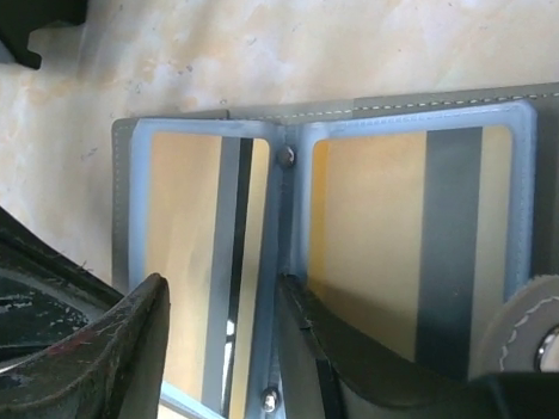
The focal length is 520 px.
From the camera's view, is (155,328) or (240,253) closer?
(155,328)

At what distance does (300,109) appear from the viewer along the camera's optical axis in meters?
0.157

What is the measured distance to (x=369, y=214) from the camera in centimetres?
13.0

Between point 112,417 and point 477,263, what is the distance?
7.9cm

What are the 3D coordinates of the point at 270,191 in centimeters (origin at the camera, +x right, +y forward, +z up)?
(-0.3, 14.7, 0.5)

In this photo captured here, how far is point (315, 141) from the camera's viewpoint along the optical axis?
0.467 ft

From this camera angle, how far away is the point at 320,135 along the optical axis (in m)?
0.141

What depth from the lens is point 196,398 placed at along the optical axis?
0.538 feet

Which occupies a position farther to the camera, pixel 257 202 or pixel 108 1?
pixel 108 1

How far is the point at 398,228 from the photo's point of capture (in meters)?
0.125

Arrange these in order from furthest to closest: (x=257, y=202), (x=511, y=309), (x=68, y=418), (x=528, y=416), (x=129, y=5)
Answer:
(x=129, y=5) → (x=257, y=202) → (x=511, y=309) → (x=68, y=418) → (x=528, y=416)

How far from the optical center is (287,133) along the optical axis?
14.9 cm

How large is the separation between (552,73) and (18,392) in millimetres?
122

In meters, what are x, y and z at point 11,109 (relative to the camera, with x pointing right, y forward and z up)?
(-0.142, 0.262, 0.053)

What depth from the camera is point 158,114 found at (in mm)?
194

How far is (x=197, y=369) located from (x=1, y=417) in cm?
12.6

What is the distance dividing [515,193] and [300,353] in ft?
0.181

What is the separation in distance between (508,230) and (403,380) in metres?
0.050

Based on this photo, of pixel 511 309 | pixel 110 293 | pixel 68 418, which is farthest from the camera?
pixel 110 293

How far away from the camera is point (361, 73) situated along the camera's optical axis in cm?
14.6

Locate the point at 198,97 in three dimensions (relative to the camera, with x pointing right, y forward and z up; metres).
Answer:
(-0.029, 0.182, 0.040)

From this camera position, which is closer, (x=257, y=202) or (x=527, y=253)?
(x=527, y=253)

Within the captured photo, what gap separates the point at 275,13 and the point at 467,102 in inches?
2.71
